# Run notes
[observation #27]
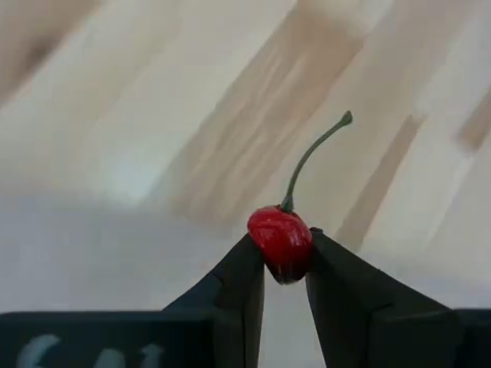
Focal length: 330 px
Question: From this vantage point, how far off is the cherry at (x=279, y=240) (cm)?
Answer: 9.4

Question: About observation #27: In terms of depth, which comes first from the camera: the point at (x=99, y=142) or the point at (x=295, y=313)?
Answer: point at (x=295, y=313)

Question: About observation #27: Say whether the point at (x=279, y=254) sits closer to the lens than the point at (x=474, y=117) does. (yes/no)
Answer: yes

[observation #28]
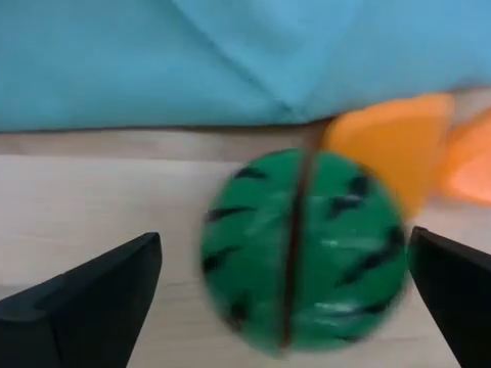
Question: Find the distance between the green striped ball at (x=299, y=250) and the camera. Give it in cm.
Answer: 8.6

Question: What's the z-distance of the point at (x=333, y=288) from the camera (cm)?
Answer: 8.5

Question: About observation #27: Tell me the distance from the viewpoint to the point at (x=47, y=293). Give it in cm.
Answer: 13.5

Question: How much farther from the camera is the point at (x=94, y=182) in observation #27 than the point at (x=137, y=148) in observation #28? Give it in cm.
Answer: 3.6

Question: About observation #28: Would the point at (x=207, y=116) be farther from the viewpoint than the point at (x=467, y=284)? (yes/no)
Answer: yes

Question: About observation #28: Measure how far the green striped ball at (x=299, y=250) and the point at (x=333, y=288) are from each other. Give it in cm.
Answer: 1.2

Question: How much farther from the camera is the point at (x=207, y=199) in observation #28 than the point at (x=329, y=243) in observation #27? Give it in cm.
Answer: 4.5

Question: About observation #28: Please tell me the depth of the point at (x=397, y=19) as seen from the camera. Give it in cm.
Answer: 15.0

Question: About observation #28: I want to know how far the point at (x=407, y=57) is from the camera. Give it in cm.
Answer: 14.9

